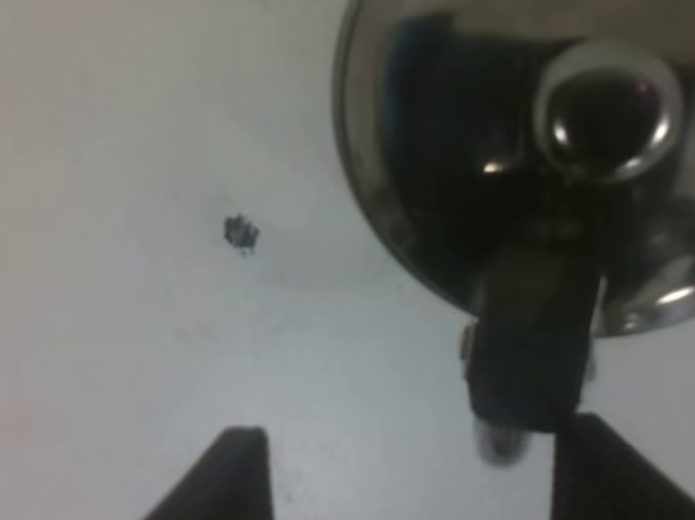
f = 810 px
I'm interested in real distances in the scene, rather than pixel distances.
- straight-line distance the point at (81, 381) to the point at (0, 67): 8.9 centimeters.
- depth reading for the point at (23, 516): 24.9 centimeters.
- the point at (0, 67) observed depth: 22.5 centimeters.
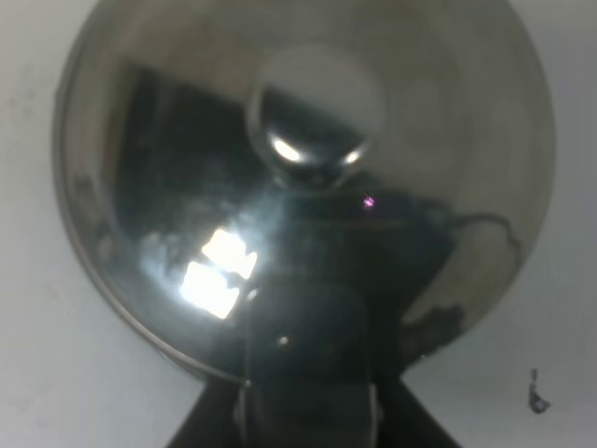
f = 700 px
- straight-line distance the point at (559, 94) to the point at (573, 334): 6.7 centimeters.
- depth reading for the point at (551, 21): 20.7 centimeters.
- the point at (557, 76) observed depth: 20.5 centimeters.
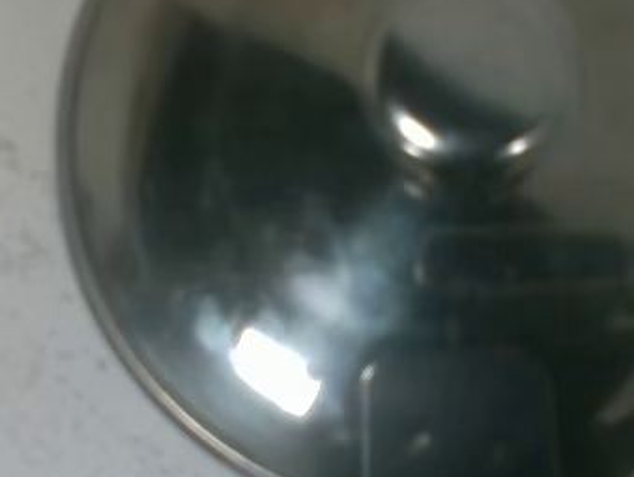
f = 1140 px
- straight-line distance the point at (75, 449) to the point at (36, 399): 1.1 centimeters.
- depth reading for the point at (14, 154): 21.2 centimeters.
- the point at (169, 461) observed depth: 20.1 centimeters.
